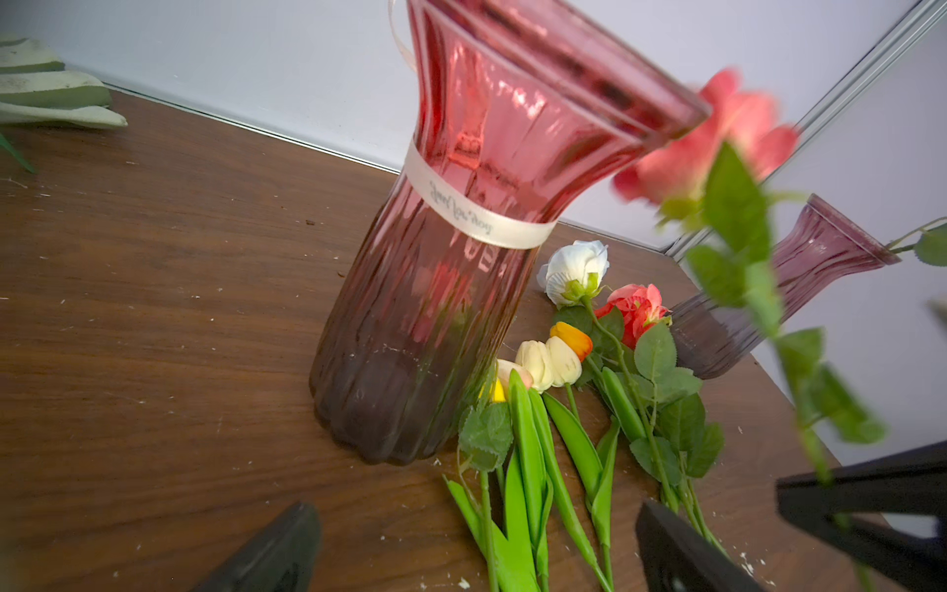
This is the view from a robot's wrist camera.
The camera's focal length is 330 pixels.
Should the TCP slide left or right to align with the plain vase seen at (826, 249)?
right
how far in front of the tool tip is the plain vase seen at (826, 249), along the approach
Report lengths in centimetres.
Approx. 27 centimeters.
